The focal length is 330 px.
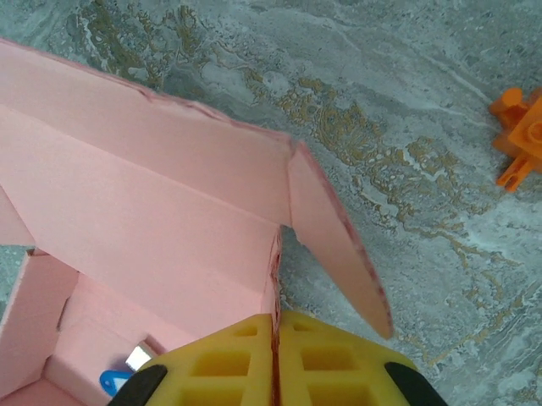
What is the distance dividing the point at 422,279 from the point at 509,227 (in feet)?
0.157

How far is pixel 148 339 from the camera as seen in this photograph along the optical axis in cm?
20.5

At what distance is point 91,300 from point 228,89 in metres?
0.164

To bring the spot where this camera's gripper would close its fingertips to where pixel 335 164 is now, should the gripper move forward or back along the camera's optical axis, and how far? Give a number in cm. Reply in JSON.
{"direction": "forward", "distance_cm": 8.7}

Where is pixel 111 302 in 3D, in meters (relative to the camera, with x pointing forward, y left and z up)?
(0.212, 0.104, -0.064)

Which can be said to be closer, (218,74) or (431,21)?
(431,21)

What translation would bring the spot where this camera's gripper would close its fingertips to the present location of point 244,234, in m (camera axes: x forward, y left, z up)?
(0.008, 0.010, 0.026)

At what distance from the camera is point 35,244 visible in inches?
7.20

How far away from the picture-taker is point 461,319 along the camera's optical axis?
0.165 m

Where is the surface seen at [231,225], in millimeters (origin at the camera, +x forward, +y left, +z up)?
(101, 12, -7)

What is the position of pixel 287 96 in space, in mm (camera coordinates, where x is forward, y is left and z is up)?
(186, -9, 61)

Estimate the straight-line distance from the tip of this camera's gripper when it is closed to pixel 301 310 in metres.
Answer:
0.099

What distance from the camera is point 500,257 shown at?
15.9 cm

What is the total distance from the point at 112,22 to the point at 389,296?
0.797 ft

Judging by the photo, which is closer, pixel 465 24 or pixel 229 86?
pixel 465 24

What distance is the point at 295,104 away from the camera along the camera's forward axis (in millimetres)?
185

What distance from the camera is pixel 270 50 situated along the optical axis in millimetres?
188

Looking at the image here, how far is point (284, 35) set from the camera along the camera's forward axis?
18.5cm

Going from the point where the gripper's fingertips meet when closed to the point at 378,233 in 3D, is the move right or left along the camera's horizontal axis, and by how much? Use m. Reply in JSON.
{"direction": "right", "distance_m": 0.055}

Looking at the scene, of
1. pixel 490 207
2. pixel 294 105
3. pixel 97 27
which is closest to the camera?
pixel 490 207

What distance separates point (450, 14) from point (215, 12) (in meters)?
0.129

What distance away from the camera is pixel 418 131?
6.60 inches

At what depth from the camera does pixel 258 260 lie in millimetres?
106

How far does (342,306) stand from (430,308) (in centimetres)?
4.5

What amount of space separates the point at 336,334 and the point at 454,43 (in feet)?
0.519

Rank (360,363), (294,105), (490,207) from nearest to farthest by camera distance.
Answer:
(360,363) → (490,207) → (294,105)
